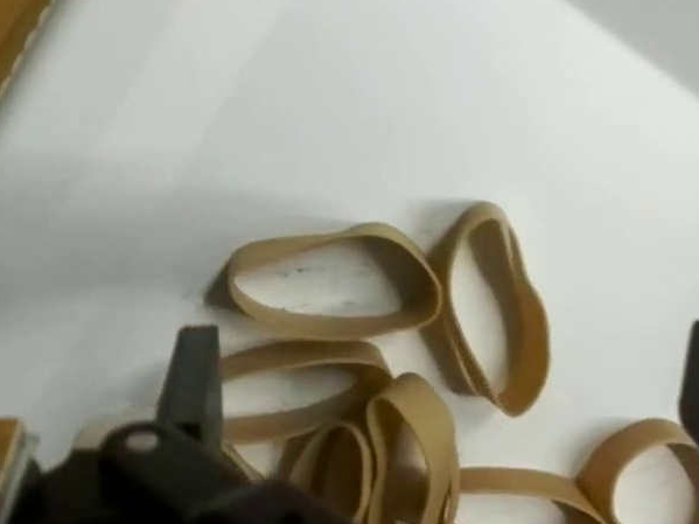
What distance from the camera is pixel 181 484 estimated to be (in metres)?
0.101

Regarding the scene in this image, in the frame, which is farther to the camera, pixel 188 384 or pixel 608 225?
pixel 608 225

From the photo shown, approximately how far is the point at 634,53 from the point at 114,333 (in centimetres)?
14.2

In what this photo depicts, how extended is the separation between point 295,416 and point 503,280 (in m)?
0.064

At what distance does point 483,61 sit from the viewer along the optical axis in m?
0.204

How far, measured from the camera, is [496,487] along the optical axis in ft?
0.763

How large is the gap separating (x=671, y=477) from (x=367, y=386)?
96mm

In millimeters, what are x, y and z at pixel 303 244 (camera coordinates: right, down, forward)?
(-11, -4, 205)

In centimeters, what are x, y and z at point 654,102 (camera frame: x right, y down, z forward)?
(7.4, -3.9, 21.4)

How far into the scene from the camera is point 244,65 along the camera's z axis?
0.635ft

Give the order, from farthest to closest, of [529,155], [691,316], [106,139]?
[691,316] → [529,155] → [106,139]

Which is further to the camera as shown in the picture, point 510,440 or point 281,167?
point 510,440

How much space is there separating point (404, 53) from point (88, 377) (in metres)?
0.110

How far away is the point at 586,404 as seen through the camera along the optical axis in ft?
0.775

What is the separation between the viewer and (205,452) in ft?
0.358

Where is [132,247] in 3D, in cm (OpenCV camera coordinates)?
(-5.2, -0.3, 20.1)

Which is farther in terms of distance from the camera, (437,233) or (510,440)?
(510,440)

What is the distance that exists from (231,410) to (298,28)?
9.6cm

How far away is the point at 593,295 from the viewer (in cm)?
22.7

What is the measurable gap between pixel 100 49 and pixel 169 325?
0.067 m

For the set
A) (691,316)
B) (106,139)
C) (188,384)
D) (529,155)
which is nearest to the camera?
(188,384)

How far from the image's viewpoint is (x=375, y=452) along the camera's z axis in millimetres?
212

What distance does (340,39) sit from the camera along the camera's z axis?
7.72 inches
